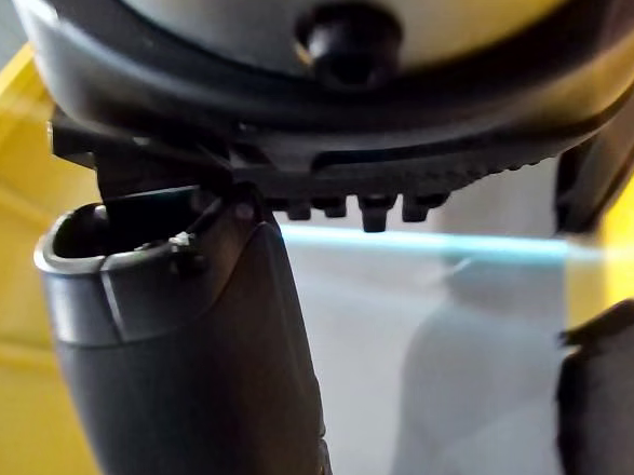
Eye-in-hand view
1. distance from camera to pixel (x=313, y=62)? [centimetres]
about 8.5 centimetres
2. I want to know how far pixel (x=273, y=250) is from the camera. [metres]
about 0.064 metres
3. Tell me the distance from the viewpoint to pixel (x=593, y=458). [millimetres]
about 109 millimetres
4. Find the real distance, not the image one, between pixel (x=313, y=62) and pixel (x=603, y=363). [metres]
about 0.124 metres
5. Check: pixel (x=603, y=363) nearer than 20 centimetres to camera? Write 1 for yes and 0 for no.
1
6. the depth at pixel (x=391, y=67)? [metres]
about 0.086 metres
